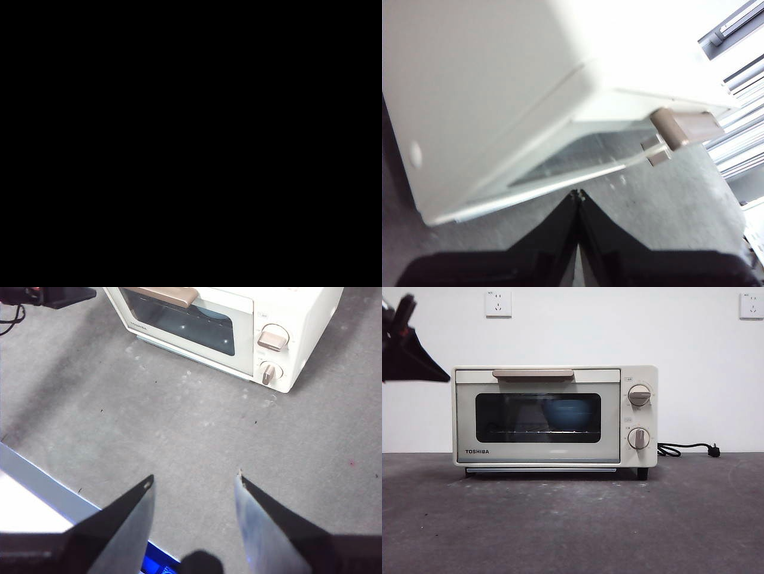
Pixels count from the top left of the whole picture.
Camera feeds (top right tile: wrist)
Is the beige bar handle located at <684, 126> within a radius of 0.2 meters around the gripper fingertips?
Yes.
